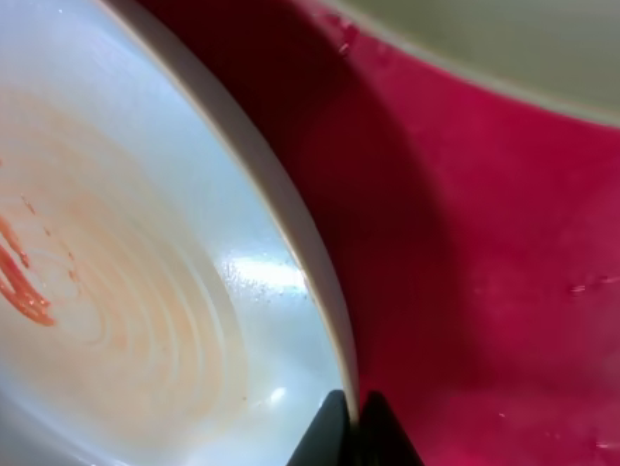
Prompt: What forward distance along the gripper's pointing direction separates the fingertips from the top plate located at [132, 349]? Tell me briefly.
Response: 2.7cm in the pointing direction.

Prompt: Left of the end effector or right of it, where's the top plate located at [132, 349]? Tell me briefly.
Response: left

